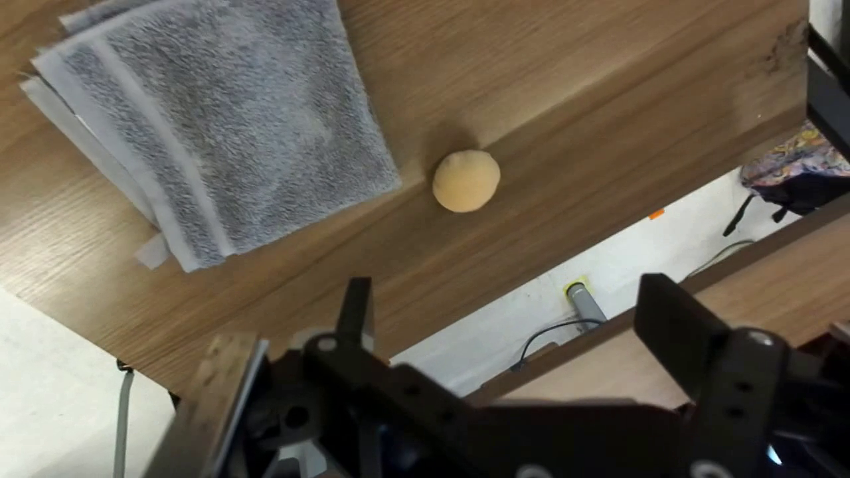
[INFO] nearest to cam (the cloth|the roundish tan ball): the cloth
